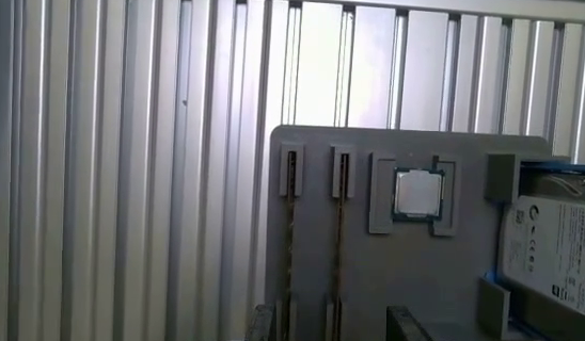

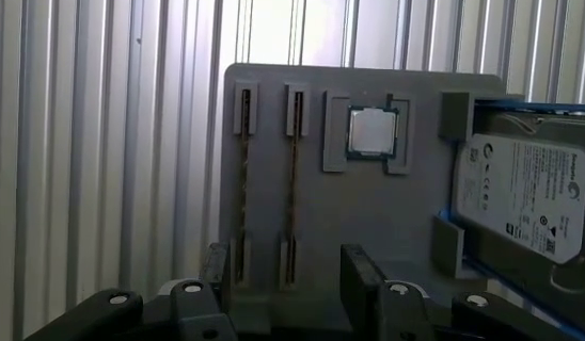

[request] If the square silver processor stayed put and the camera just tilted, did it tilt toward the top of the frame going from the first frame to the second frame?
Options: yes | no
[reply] no
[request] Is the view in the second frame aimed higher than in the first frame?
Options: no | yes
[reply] no
